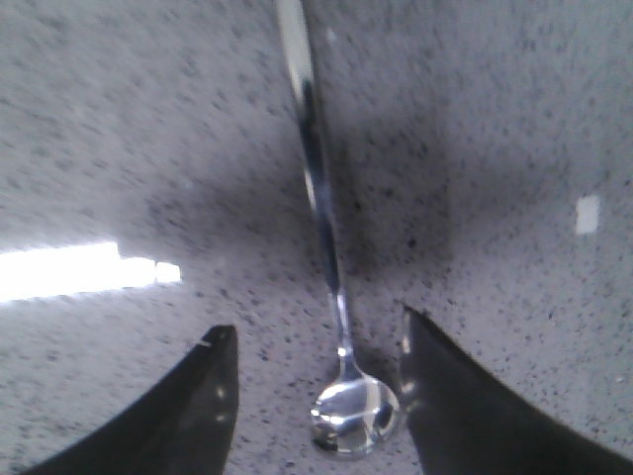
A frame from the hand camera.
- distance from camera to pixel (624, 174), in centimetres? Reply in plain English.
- About 20.0 cm.
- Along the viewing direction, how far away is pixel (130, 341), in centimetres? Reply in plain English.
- I'd say 17.8 cm.
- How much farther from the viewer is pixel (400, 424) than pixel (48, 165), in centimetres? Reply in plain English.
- Approximately 4.1 cm.
